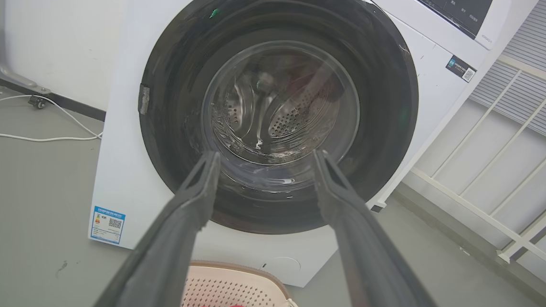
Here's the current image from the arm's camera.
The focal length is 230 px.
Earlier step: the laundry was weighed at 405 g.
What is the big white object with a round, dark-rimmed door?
It is a front-loading washing machine.
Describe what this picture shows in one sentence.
A gripper points toward a white front-loading washing machine with its round door closed, with a pale pink perforated basket on the floor in front and a white railing to the right.
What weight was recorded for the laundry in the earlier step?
405 g
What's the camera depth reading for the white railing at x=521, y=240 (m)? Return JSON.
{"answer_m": 1.390}
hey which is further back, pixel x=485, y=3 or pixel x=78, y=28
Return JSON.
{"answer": "pixel x=78, y=28"}
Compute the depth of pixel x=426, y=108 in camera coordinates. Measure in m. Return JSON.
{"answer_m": 0.460}
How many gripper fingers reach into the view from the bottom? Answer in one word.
Two
